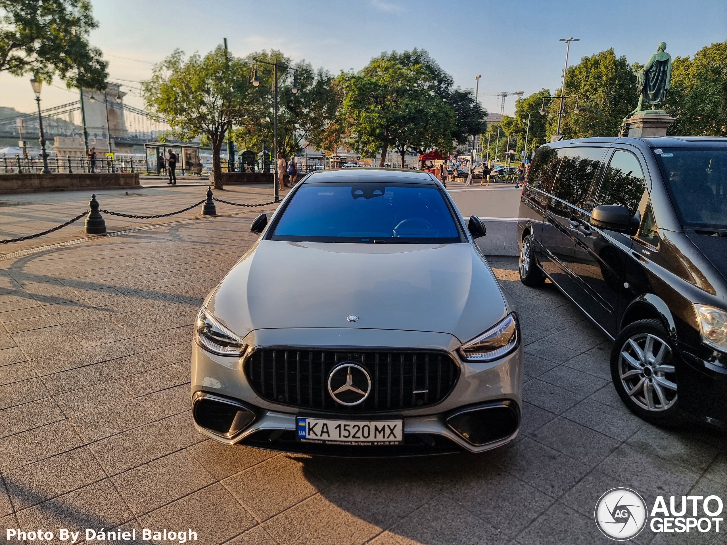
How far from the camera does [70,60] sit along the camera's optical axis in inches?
674

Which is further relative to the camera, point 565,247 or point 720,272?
point 565,247

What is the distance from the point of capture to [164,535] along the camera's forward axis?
2.33 metres

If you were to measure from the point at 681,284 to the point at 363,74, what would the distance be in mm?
30235

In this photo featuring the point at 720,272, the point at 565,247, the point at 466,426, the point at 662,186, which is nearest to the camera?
the point at 466,426

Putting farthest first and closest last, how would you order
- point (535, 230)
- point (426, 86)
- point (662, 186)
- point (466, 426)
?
point (426, 86) → point (535, 230) → point (662, 186) → point (466, 426)

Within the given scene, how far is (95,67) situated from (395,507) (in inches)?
792

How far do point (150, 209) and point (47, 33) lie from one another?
6.52 meters

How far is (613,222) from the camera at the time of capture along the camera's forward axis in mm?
3834

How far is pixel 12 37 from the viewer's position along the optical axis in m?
15.9

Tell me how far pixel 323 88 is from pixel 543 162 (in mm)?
30041

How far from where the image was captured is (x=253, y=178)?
3453 centimetres

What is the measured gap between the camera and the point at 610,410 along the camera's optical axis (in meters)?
3.58

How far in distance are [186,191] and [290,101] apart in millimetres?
12063

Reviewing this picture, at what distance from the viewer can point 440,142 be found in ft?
102

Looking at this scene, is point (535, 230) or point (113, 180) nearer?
point (535, 230)

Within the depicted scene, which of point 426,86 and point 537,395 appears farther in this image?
point 426,86

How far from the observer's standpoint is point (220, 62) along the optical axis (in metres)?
24.2

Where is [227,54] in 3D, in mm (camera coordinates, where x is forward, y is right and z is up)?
(24641, -6679, 10704)

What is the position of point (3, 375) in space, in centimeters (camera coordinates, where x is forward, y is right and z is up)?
(401, -287, -82)

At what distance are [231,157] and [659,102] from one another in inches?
997

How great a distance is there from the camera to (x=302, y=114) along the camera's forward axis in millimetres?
34219

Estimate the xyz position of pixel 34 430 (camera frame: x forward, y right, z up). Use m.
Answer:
(3.21, -2.10, -1.01)
